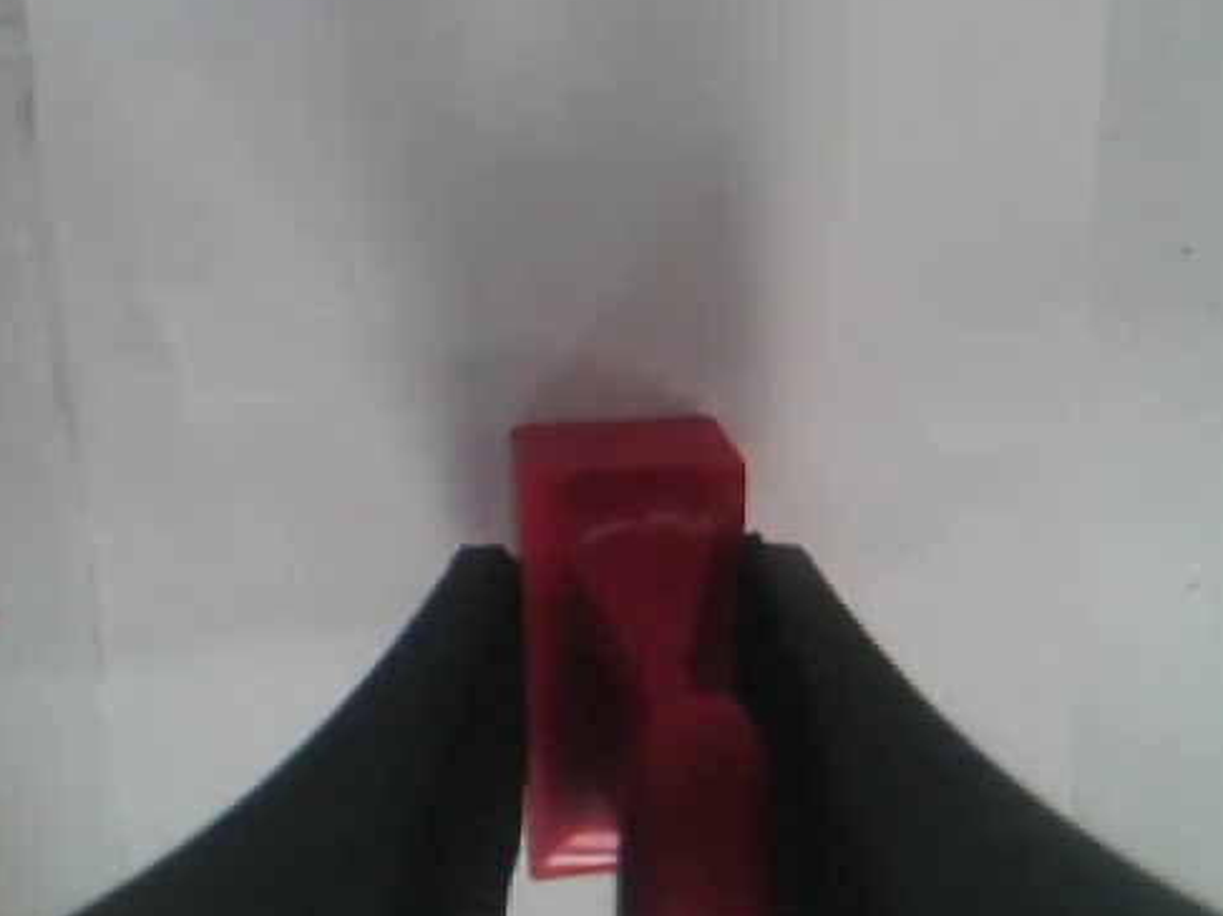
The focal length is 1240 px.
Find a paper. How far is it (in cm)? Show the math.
Position in the image: (441, 147)
Edge pixels: (66, 352), (1080, 352)
Size in the image = 1080 - 66 = 1014 px
Actual size ≈ 10.1 cm
Distance = focal length · actual size / size in the image = 1240 · 10.1 / 1014 = 12.4 cm
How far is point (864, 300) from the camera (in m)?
0.13
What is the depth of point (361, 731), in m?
0.08
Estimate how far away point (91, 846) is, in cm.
12.6
